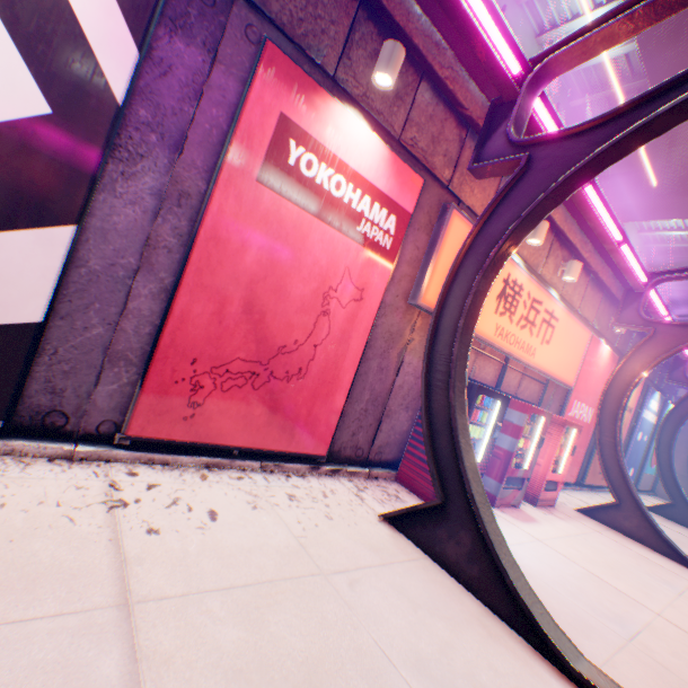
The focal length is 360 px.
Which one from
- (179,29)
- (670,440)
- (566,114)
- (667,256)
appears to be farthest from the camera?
(667,256)

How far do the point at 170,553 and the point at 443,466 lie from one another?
2.86 m

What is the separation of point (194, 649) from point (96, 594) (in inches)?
26.7

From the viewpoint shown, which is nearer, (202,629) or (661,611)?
(202,629)

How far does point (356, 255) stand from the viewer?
4.88 m

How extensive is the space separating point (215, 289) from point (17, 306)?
5.32 ft

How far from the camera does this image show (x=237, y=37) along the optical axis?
3.65m

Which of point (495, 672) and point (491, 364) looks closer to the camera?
point (495, 672)

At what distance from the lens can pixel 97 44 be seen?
2.96 m

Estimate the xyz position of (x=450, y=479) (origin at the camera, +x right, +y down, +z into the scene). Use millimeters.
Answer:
(1199, 1528, 4055)

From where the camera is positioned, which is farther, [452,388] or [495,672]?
[452,388]

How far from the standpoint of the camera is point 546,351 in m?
8.37

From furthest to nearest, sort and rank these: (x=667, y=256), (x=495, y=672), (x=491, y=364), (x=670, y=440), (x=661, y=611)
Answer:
(x=667, y=256) > (x=670, y=440) > (x=491, y=364) > (x=661, y=611) > (x=495, y=672)

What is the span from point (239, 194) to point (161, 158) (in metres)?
0.76

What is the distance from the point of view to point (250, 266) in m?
4.06

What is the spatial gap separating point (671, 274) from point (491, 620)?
31.7ft

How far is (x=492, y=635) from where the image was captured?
3047mm

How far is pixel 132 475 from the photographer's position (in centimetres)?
353

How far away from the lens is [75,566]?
7.48 feet

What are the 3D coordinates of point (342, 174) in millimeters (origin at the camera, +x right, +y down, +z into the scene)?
(-22, -2115, 4498)

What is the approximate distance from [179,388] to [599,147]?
516 centimetres

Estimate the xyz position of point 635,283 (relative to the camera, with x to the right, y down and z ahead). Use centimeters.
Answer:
(714, -148, 882)

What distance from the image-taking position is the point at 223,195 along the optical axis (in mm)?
3748
